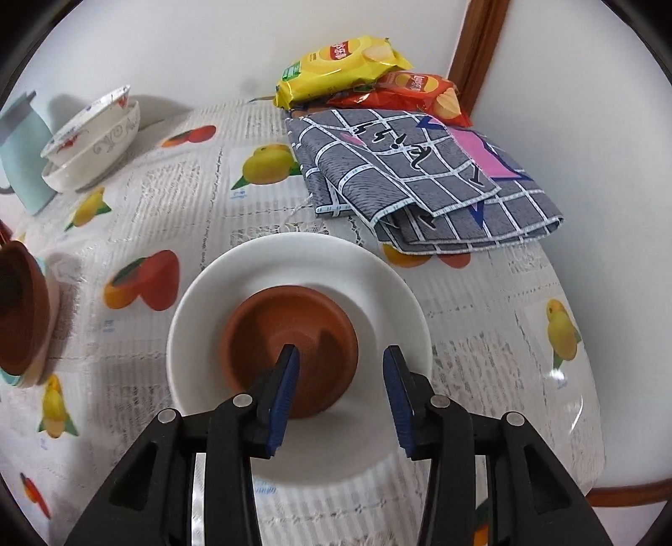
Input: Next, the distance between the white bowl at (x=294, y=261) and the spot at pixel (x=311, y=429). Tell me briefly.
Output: Looks like 9.0 cm.
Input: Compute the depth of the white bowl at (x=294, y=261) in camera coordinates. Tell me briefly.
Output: That's 13.8 cm.
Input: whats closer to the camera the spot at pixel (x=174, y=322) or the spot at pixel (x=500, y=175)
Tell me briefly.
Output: Looks like the spot at pixel (x=174, y=322).
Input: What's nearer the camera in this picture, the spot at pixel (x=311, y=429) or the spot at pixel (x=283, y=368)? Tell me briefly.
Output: Closer: the spot at pixel (x=283, y=368)
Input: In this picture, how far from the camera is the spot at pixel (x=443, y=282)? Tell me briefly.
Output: Maybe 19.6 cm.
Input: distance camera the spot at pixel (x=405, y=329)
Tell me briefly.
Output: The spot at pixel (x=405, y=329) sits about 12.4 cm away.
